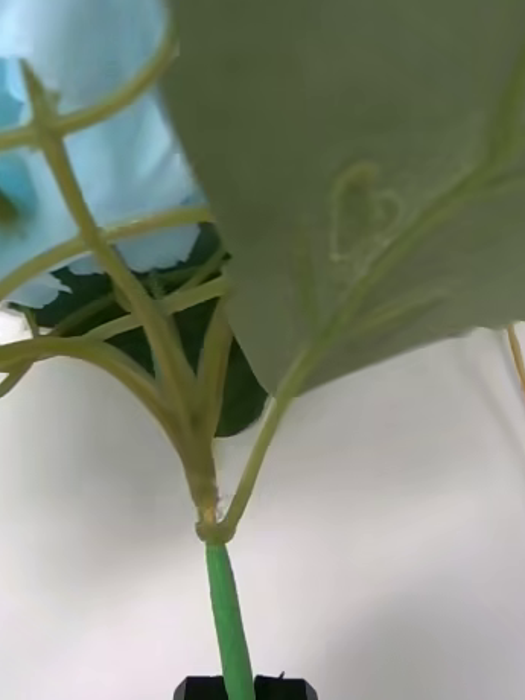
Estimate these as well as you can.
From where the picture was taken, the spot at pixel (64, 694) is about 18.6 cm away.
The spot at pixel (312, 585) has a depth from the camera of 20.3 cm.
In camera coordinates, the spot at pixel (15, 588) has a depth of 18.8 cm.
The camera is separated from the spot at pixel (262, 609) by 19.9 cm.
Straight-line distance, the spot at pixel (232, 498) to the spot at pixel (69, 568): 5.9 cm.
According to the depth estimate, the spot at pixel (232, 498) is 20.2 cm from the camera.
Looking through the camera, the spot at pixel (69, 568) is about 19.2 cm away.
